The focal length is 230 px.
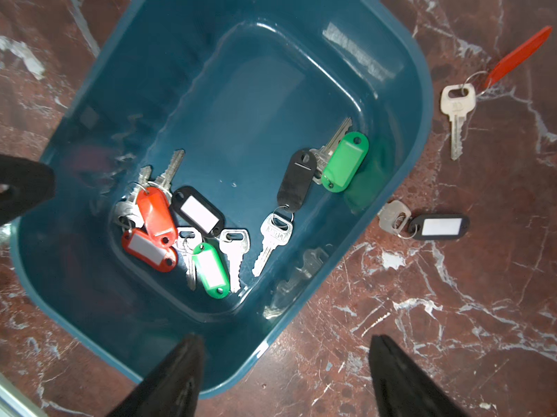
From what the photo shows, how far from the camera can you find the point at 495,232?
0.189m

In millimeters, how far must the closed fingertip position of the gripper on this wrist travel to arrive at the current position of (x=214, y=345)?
112

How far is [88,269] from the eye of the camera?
7.10 inches

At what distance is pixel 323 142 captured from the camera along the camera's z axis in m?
0.186

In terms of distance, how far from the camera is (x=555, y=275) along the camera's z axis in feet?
0.625

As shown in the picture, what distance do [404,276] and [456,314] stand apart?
2.23 inches

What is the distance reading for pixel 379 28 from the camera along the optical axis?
12.2 cm

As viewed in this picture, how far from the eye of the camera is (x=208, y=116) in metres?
0.189

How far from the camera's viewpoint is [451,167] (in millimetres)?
186

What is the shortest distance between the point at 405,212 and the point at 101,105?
8.74 inches

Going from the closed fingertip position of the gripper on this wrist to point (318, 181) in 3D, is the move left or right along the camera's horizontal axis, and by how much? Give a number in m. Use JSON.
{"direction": "right", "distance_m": 0.029}

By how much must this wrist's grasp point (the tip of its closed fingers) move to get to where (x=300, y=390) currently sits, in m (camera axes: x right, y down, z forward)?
(0.017, 0.106, 0.121)

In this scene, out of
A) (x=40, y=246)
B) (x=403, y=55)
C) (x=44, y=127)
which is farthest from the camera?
(x=44, y=127)

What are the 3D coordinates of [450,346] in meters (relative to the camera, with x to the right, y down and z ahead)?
(0.153, 0.114, 0.203)

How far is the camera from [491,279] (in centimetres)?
19.4

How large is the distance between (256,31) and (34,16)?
0.177 m

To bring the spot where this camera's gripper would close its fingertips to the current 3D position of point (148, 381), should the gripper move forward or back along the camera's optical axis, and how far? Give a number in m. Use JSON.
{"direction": "back", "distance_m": 0.025}

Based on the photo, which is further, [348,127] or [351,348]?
[351,348]

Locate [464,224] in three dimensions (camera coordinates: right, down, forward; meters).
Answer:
(0.152, 0.012, 0.187)

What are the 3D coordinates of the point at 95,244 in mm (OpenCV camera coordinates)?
(-147, 27, 192)

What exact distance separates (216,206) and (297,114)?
3.79 inches

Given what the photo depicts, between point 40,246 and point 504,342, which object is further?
point 504,342

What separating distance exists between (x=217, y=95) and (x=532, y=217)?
0.272 metres

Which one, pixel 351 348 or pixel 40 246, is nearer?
pixel 40 246

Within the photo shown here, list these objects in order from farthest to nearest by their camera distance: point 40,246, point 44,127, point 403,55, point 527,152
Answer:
point 44,127
point 527,152
point 40,246
point 403,55

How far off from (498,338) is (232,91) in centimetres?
30.0

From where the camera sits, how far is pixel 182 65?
17.0cm
